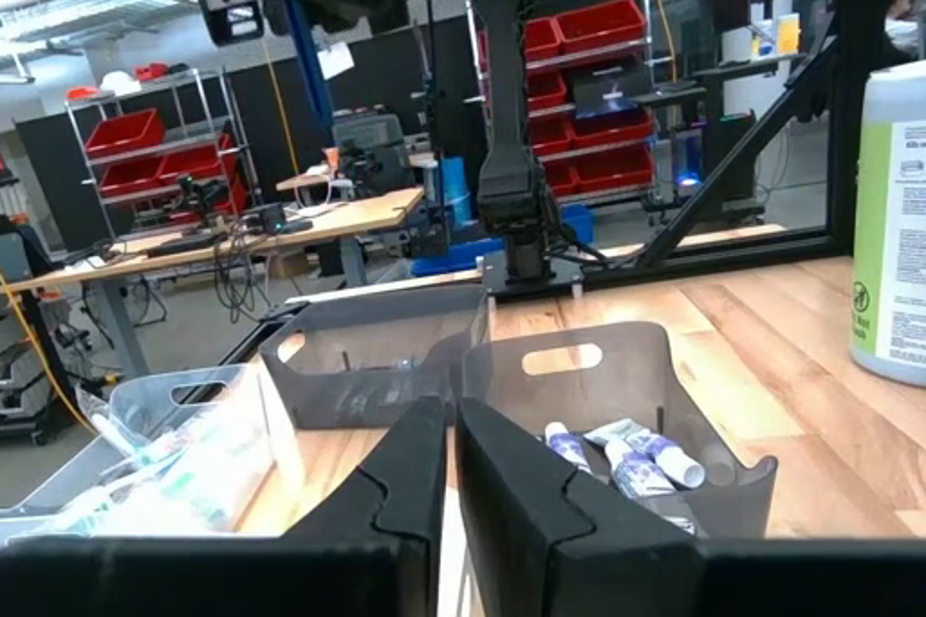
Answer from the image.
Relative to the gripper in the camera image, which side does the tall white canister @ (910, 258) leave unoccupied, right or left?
left
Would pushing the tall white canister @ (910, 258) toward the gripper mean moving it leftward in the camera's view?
yes
